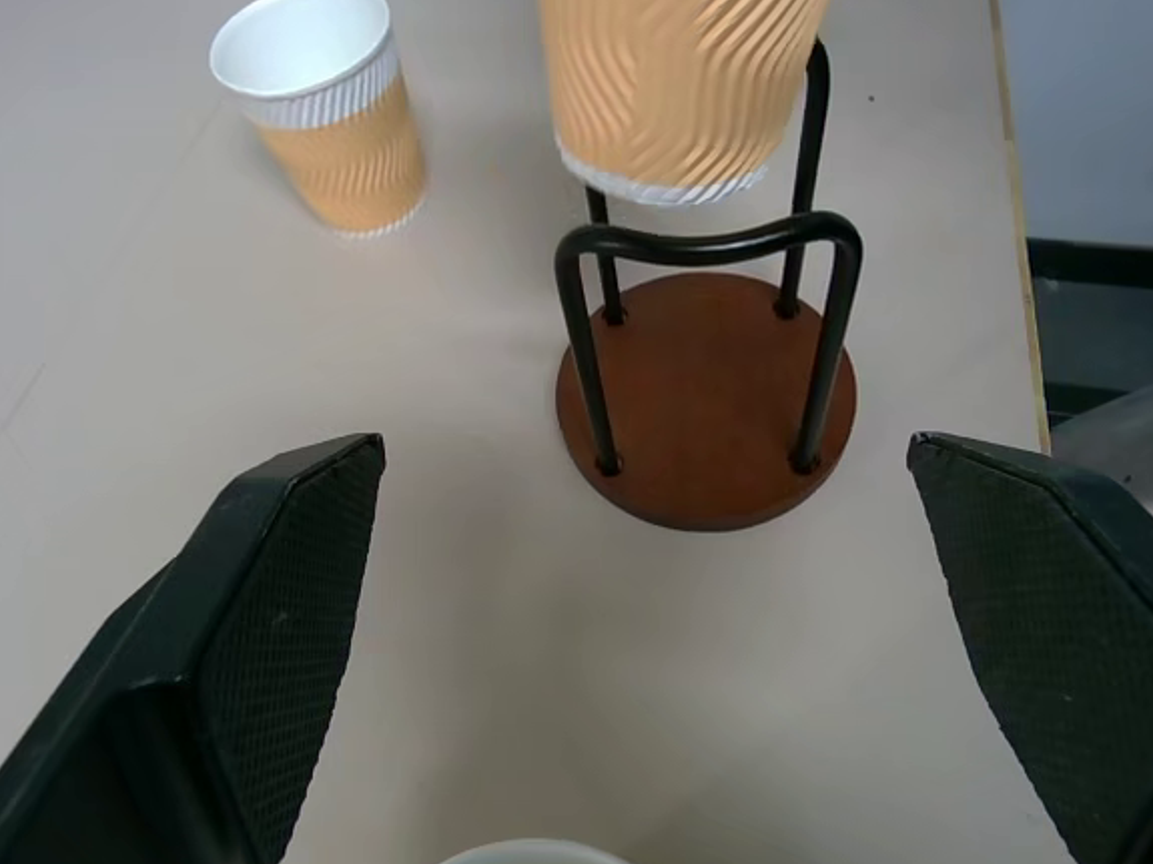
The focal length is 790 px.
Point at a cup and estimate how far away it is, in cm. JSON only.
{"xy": [309, 61], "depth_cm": 32.6}
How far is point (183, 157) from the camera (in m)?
0.397
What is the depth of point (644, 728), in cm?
22.9
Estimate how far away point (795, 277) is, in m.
0.276
